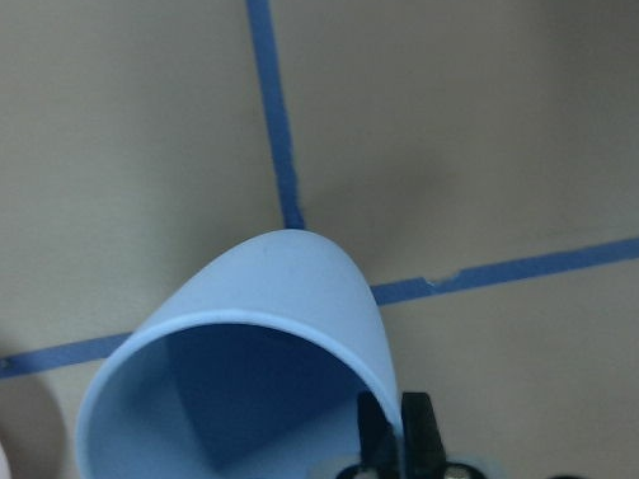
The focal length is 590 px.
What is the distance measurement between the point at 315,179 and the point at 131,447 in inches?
5.17

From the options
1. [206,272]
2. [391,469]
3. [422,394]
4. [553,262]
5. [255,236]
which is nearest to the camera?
[391,469]

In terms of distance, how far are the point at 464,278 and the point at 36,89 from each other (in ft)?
0.668

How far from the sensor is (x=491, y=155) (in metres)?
0.257

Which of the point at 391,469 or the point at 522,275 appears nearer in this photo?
the point at 391,469

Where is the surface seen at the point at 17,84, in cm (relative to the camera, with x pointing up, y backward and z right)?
(6.6, -25.6, -12.8)

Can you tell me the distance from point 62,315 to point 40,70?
0.353ft

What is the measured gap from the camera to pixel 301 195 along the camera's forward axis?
0.863 feet

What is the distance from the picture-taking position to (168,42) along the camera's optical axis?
0.251 meters

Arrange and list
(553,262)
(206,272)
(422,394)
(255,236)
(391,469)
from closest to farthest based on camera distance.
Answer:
1. (391,469)
2. (422,394)
3. (206,272)
4. (255,236)
5. (553,262)

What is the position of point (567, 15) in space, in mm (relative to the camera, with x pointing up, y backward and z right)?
(96, -245, 106)

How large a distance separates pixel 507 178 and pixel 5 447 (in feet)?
0.854

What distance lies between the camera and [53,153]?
26.2 centimetres

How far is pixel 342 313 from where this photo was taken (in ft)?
0.543

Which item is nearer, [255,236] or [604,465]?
[255,236]

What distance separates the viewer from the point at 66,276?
0.272 m

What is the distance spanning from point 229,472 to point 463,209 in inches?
5.67

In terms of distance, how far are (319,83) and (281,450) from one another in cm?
14.7

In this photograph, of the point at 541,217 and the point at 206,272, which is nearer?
the point at 206,272

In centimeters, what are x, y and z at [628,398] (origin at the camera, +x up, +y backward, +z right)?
(-7.6, -27.8, 14.7)

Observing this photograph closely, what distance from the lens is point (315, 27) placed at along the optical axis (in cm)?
24.8

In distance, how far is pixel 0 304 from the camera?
0.275 meters

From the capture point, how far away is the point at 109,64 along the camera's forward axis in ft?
0.832
